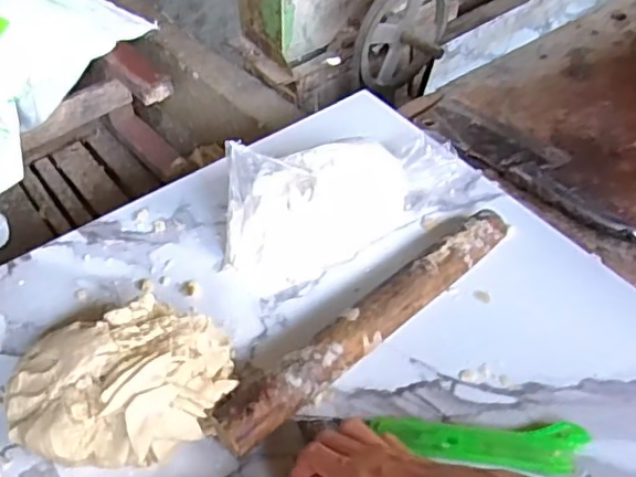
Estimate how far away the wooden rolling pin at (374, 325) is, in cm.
51.6
